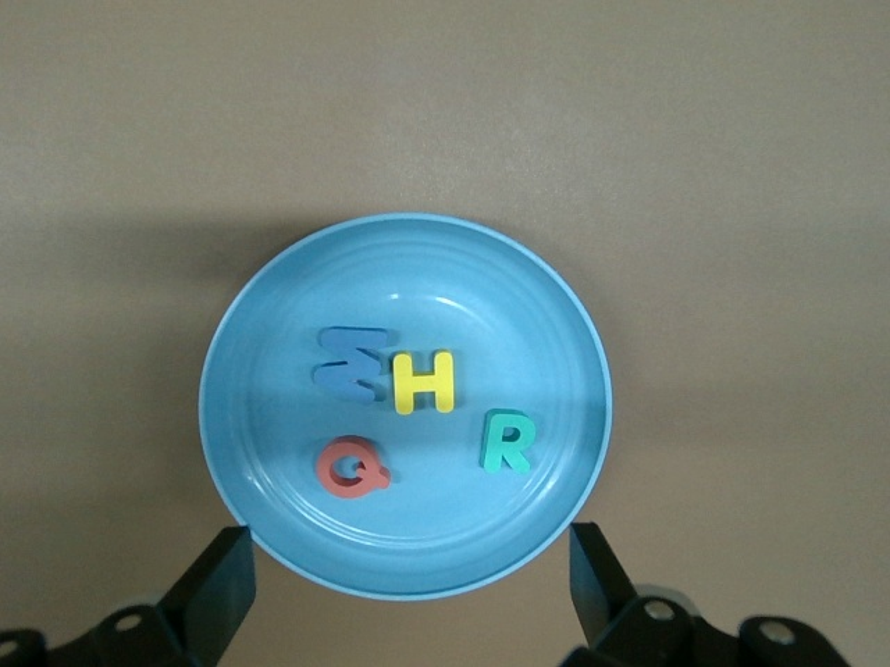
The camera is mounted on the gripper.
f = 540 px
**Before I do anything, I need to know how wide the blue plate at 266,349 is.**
19.6 centimetres

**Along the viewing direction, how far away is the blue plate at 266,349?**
26.1 centimetres

